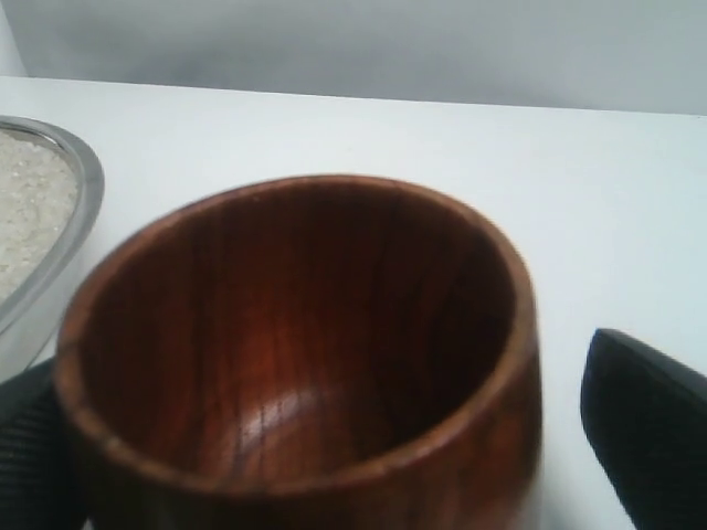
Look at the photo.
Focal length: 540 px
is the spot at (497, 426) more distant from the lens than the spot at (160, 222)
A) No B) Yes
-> A)
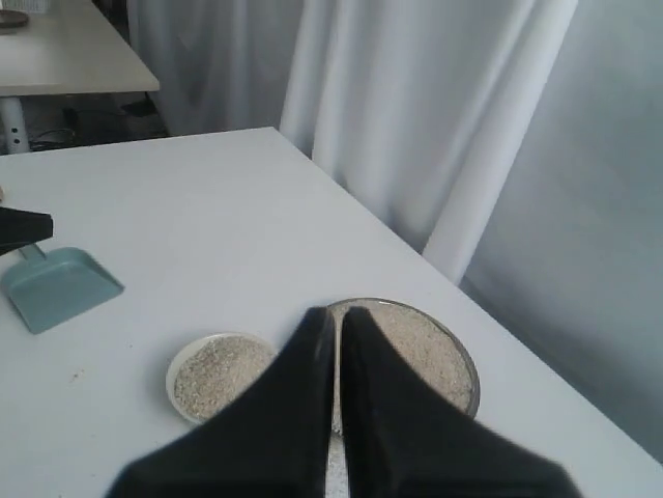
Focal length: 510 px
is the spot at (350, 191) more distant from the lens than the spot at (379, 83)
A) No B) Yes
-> B)
